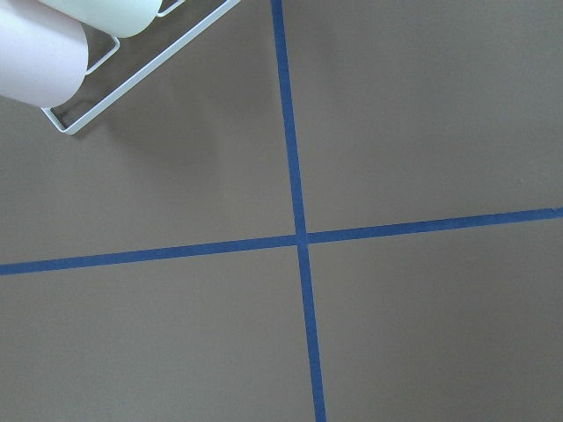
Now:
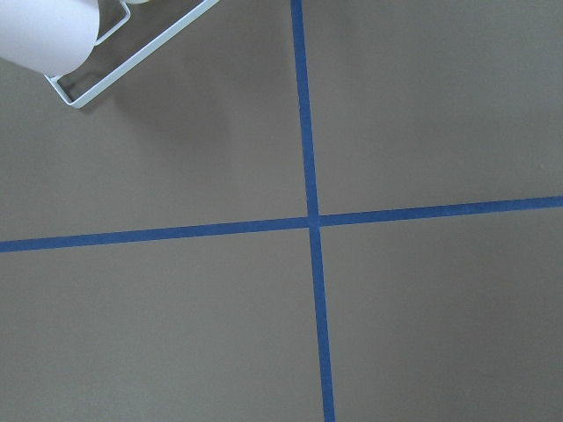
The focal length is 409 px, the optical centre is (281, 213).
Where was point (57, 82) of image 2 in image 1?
[50, 110]
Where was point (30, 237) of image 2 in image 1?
[26, 261]
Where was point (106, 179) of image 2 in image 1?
[99, 203]
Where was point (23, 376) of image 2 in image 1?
[21, 397]
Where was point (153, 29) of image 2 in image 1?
[142, 57]
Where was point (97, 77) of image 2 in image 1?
[89, 105]
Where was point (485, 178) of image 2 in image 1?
[467, 193]
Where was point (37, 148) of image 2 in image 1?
[32, 174]
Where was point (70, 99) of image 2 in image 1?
[63, 126]
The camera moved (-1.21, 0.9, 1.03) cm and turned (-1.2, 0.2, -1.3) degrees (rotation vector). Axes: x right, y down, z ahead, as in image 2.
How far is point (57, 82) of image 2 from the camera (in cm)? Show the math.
In image 1: (50, 110)
Lens distortion: small
Corrected for the turn = (50, 110) rotated by (1.2, -0.2, 1.3) degrees = (49, 95)
Shift in y = 95 - 82 = 13 px
Pixels from centre = 95 - 213 = -118 px
Depth = (focal length * move down - pixels from centre * move ahead) / shift = (409 * 0.9 - (-118) * 1.03) / 13 = (368.1 - (-121.54)) / 13 = 489.64 / 13 = 37.7 cm
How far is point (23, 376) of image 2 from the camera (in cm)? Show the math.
In image 1: (21, 397)
Lens distortion: small
Corrected for the turn = (21, 397) rotated by (1.2, -0.2, 1.3) degrees = (17, 381)
Shift in x = 17 - 23 = -6 px, too small to triangulate
Estimated depth ~ 37.9 cm
